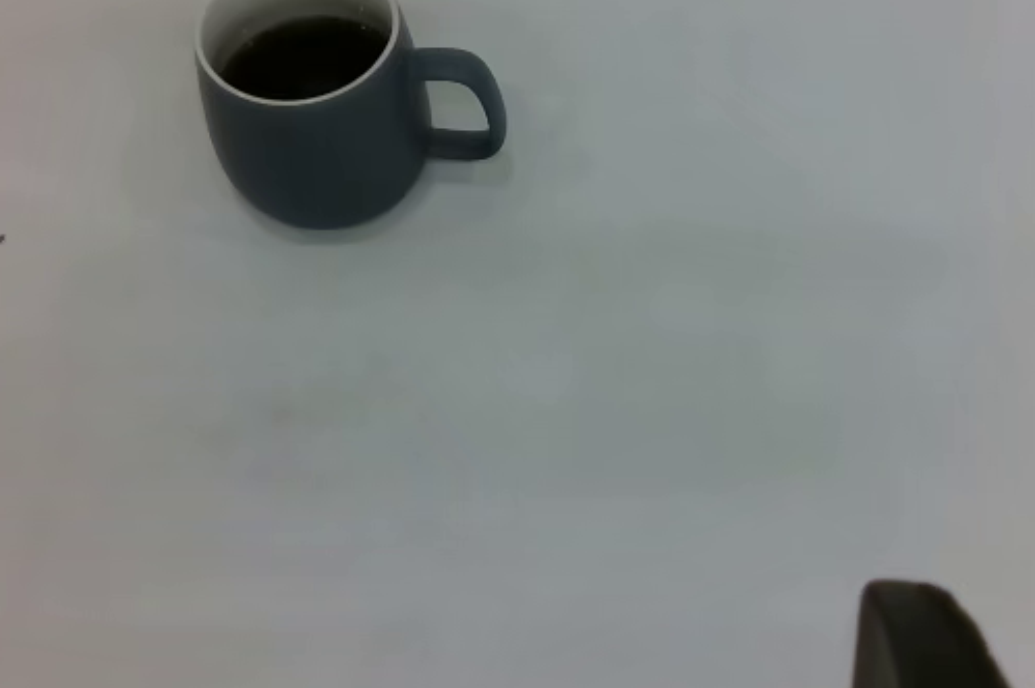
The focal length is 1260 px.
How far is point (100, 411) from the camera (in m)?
0.519
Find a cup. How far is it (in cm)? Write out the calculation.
Pixel: (326, 158)
Endpoints: (213, 145), (411, 40)
Apparent span = √((411 − 213)² + (145 − 40)²) = 224 px
Physical span ≈ 9.7 cm
Depth = focal length × physical span / apparent span = 1260 × 9.7 / 224 = 54.6 cm
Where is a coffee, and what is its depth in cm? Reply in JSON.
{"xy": [303, 59], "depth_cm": 56.1}
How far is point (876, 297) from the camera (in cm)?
54.9
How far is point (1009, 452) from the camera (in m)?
0.512
